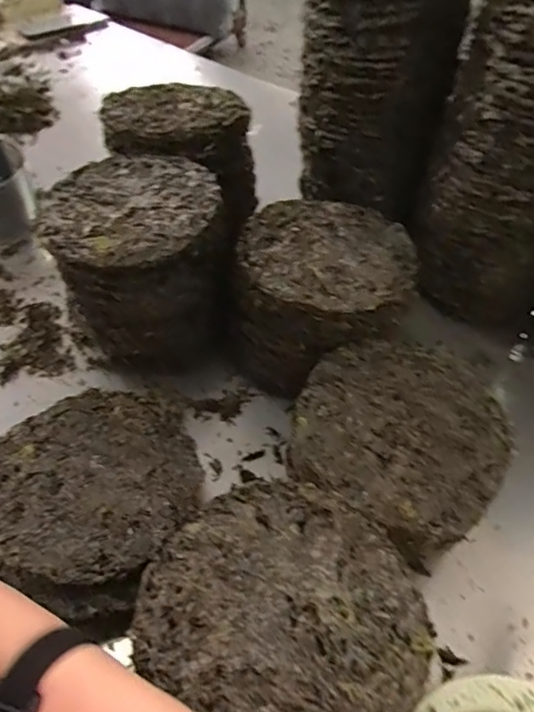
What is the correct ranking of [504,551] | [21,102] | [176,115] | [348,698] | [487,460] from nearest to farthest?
[348,698]
[487,460]
[504,551]
[176,115]
[21,102]

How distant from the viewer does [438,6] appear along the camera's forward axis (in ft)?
2.008

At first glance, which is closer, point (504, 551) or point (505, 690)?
point (505, 690)

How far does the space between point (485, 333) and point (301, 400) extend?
1.221 ft

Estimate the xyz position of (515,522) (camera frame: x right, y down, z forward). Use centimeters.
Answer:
(26.3, 17.6, 56.3)

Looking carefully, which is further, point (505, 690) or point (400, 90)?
point (400, 90)

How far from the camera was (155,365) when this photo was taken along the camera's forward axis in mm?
674

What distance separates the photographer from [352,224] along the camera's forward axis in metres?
0.630

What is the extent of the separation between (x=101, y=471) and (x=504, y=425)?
0.390 meters

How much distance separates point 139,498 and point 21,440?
13.5cm

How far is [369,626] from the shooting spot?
0.369m

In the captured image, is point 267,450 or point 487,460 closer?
point 487,460

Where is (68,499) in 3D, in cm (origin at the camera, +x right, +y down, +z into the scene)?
(-18.3, 13.2, 48.8)

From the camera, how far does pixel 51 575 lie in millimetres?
442

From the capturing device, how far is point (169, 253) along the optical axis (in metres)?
0.547

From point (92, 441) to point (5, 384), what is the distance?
0.203 m

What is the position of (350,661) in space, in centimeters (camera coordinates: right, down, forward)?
(5.5, 20.1, 35.0)

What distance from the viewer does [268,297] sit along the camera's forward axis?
1.777ft

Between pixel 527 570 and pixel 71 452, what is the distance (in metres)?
0.469

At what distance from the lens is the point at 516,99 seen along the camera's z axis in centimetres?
53.5

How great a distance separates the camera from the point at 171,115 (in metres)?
0.691

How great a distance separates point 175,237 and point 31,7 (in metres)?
1.336

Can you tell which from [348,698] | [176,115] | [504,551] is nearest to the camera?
[348,698]
